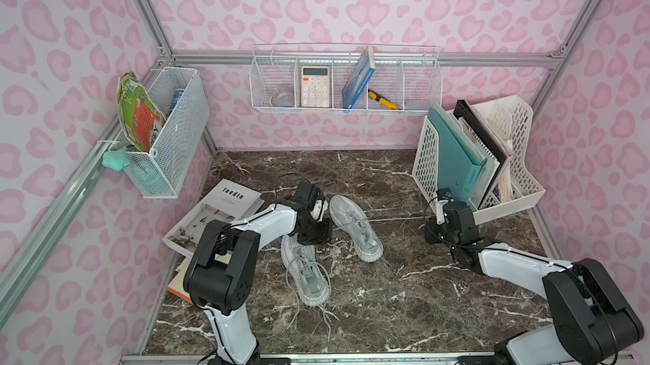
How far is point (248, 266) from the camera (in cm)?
50.9
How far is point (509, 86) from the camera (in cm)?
106.9
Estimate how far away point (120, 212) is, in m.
0.787
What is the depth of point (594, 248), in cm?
89.3
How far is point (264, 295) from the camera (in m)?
0.879
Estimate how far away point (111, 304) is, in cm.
75.6
